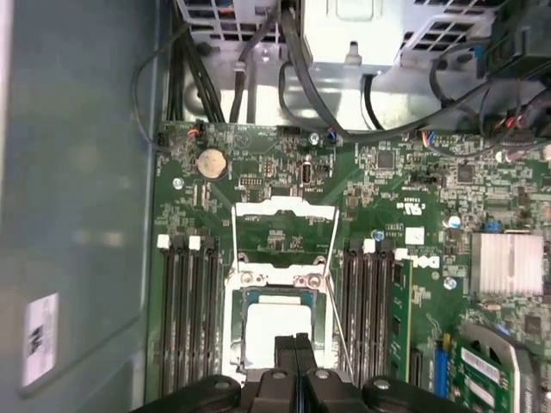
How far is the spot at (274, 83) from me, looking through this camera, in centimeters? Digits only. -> 25.8
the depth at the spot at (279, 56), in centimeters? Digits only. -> 25.7
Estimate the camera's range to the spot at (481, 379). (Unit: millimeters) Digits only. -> 192
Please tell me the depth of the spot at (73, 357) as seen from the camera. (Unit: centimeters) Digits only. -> 14.9
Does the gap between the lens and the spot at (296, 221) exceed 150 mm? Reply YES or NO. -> YES
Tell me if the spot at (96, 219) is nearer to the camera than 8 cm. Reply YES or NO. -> NO
